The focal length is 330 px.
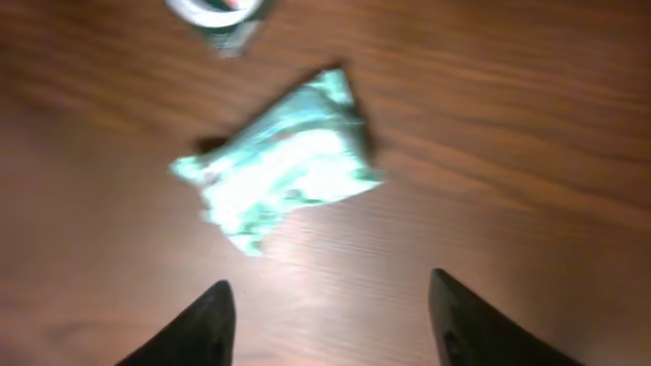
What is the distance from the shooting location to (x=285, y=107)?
21.2cm

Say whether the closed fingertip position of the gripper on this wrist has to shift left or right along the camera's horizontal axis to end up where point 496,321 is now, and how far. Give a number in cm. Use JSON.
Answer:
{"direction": "right", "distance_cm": 3.4}

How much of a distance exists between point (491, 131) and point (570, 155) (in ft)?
0.182

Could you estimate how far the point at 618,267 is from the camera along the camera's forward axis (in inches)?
9.48

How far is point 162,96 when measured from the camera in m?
0.230

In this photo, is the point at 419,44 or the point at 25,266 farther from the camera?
the point at 25,266

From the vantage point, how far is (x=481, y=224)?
240 mm

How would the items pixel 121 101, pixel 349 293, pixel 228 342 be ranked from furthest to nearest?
pixel 349 293
pixel 121 101
pixel 228 342

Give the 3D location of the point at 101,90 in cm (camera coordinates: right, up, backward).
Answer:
(-15.7, 6.4, -23.2)

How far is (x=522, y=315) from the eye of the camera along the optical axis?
26.1 centimetres

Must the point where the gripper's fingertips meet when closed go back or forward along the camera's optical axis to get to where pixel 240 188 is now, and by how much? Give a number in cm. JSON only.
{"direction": "forward", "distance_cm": 14.2}

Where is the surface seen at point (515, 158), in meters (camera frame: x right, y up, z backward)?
(0.131, 0.016, -0.223)

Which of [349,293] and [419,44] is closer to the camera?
[419,44]

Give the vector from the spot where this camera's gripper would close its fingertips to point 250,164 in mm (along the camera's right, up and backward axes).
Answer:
(-49, 47, -134)

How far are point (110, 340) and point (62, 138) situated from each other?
7.59 inches

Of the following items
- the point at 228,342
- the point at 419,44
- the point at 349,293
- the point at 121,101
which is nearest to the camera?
the point at 228,342

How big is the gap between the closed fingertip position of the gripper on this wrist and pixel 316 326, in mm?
208

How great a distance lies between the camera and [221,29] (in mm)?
188

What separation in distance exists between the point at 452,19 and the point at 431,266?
0.569 feet

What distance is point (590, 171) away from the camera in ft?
0.725

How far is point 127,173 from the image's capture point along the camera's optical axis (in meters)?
0.251

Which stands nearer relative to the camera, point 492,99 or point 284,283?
point 492,99

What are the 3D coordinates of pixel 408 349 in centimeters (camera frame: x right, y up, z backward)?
(7.4, -14.4, -28.1)

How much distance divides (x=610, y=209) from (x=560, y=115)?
8.0 cm

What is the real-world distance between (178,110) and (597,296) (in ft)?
1.121

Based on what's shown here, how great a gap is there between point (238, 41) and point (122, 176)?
144 mm

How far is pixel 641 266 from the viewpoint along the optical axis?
0.239 m
